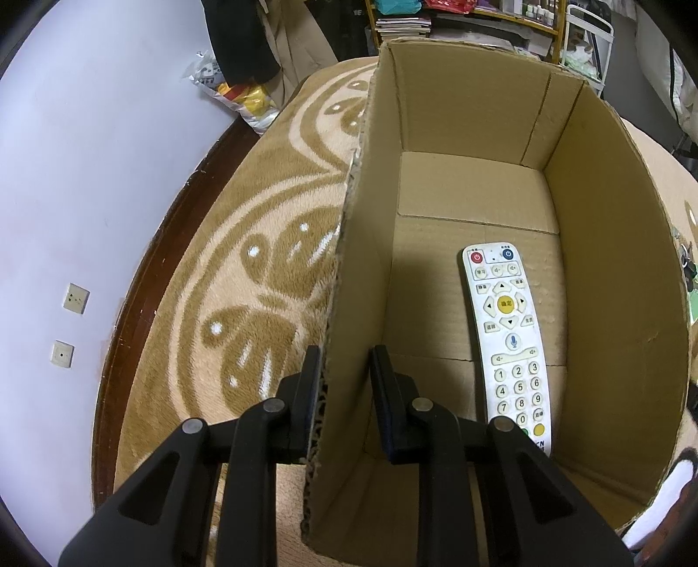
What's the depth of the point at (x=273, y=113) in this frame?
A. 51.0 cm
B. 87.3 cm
B. 87.3 cm
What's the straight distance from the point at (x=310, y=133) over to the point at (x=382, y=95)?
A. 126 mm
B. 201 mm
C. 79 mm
B. 201 mm
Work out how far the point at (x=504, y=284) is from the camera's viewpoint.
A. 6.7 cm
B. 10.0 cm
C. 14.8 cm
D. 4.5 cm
C. 14.8 cm
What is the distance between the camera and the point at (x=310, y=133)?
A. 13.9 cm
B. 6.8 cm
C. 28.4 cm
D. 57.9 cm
C. 28.4 cm
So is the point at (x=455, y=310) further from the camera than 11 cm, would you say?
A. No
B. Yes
B. Yes
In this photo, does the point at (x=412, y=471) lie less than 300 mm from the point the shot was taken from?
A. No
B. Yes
B. Yes
